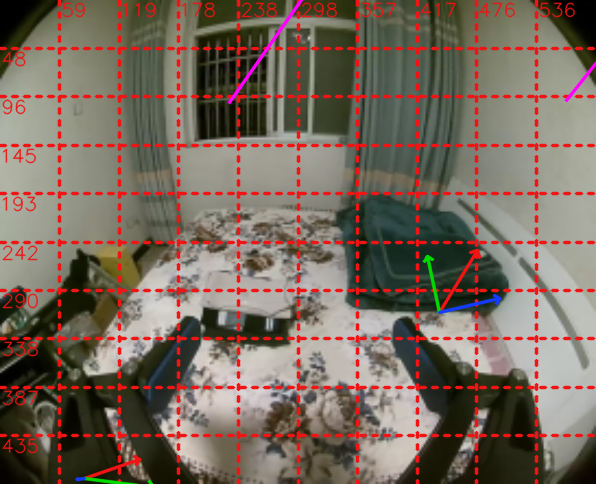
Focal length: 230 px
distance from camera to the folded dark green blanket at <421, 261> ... 80.4 cm
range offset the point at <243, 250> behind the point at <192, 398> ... 68.1 cm
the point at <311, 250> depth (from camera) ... 124.2 cm
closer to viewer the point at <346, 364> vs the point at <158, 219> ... The point at <346, 364>
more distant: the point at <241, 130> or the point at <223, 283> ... The point at <241, 130>
